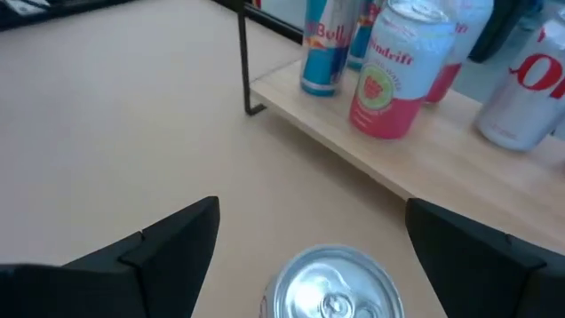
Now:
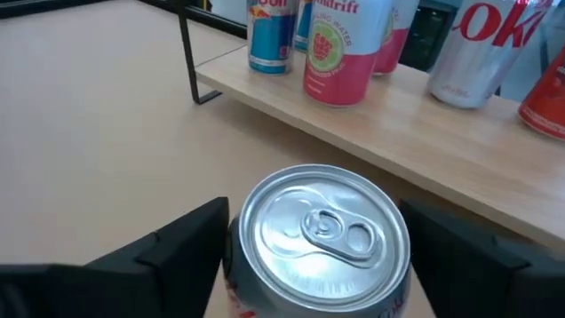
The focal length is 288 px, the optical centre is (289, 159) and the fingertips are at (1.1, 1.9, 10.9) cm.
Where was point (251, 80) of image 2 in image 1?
[301, 101]
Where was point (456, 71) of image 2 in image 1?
[506, 114]
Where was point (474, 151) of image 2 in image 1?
[511, 198]
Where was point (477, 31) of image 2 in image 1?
[535, 81]
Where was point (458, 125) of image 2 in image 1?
[500, 168]
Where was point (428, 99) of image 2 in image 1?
[474, 134]
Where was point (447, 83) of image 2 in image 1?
[496, 124]
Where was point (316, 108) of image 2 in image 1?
[360, 138]
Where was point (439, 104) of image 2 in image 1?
[484, 141]
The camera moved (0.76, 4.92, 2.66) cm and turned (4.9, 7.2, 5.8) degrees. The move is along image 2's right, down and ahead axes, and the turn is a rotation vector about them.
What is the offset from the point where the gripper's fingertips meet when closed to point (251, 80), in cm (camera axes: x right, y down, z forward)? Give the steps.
In image 1: (301, 101)
Lens distortion: small
Without the rotation = (301, 101) rotated by (-4.9, -7.2, -5.8) degrees = (260, 127)
Shift in y = 127 - 80 = 47 px
Pixels from centre = 127 - 159 = -32 px
Depth = (focal length · move down - pixels from centre · move ahead) / shift = (288 · 4.92 - (-32) · 2.66) / 47 = (1416.96 - (-85.12)) / 47 = 1502.08 / 47 = 32.0 cm
Right of the camera = (x - centre x) · depth / focal length = (251 - 289) · 32.0 / 288 = -4.2 cm
Down from the camera = (y - centre y) · depth / focal length = (80 - 159) · 32.0 / 288 = -8.8 cm
Offset = (right, down, depth) - fingertips = (-4.2, -8.8, 32.0) - (1.1, 1.9, 10.9) = (-5.3, -10.7, 21.1) cm
Between the fingers? no
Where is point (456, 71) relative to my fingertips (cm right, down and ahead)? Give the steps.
In image 1: (506, 114)
Lens distortion: small
Without the rotation = (506, 114) rotated by (-4.9, -7.2, -5.8) degrees = (448, 124)
Shift in y = 124 - 71 = 53 px
Pixels from centre = 124 - 159 = -35 px
Depth = (focal length · move down - pixels from centre · move ahead) / shift = (288 · 4.92 - (-35) · 2.66) / 53 = (1416.96 - (-93.1)) / 53 = 1510.06 / 53 = 28.5 cm
Right of the camera = (x - centre x) · depth / focal length = (456 - 289) · 28.5 / 288 = 16.5 cm
Down from the camera = (y - centre y) · depth / focal length = (71 - 159) · 28.5 / 288 = -8.7 cm
Offset = (right, down, depth) - fingertips = (16.5, -8.7, 28.5) - (1.1, 1.9, 10.9) = (15.4, -10.6, 17.6) cm
Between the fingers? no
